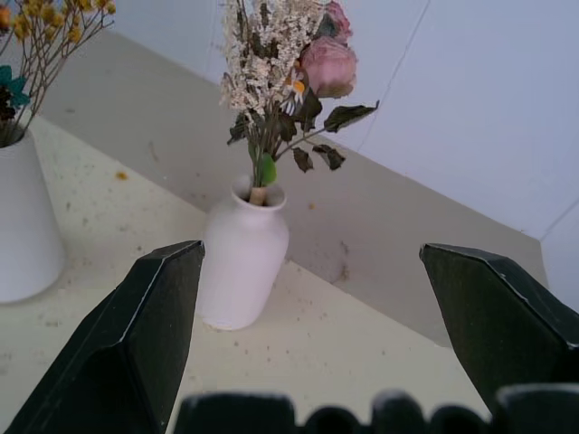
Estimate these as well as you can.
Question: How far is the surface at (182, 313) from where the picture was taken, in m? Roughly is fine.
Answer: It's 0.08 m away.

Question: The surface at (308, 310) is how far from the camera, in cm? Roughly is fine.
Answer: Close to 39 cm.

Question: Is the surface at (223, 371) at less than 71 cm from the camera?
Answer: yes

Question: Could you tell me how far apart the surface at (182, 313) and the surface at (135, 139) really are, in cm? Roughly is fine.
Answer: roughly 52 cm

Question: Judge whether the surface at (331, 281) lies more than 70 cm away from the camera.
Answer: no

